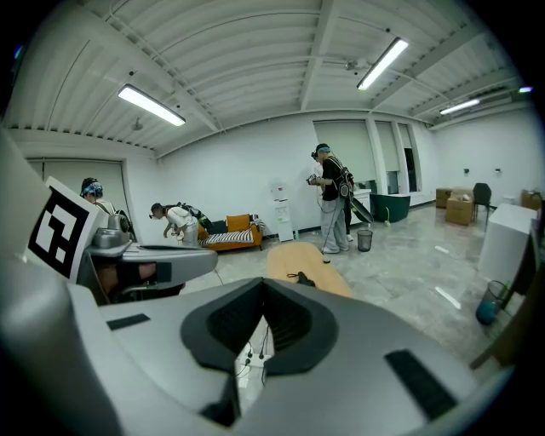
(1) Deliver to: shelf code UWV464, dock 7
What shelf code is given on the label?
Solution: The shelf code is UWV464.
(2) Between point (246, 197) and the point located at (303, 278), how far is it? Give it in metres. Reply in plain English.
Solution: The distance of the point located at (303, 278) from point (246, 197) is about 2.31 meters.
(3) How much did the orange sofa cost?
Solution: The photo can't show what the sofa cost.
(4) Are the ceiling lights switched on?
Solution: Yes, the ceiling lights are glowing.
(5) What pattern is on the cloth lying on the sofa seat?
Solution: The cloth has black and white stripes.
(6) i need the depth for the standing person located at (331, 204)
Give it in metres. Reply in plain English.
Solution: Along the camera's viewing axis, the standing person located at (331, 204) is 1.59 meters out.
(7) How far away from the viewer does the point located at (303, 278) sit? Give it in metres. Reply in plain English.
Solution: The camera is separated from the point located at (303, 278) by 0.77 meters.
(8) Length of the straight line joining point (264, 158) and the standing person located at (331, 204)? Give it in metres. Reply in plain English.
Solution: A string stretched from point (264, 158) to the standing person located at (331, 204) would measure 1.76 meters.
